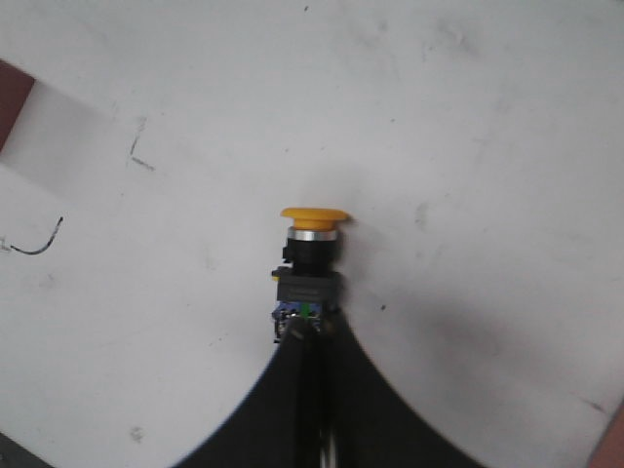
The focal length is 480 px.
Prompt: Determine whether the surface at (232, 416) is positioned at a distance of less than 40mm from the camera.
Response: Nope

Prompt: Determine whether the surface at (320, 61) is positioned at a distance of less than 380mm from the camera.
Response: Yep

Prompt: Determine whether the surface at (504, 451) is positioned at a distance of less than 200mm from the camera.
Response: Nope

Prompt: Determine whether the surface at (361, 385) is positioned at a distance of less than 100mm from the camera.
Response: Yep

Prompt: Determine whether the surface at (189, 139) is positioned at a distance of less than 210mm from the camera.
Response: Nope

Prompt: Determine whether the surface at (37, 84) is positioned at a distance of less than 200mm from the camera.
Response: Nope

